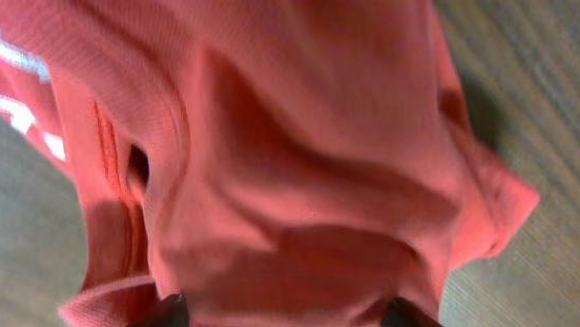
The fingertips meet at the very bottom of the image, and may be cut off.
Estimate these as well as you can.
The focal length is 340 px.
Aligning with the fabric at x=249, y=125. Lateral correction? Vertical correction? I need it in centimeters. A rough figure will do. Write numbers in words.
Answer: Left by one centimetre, up by five centimetres.
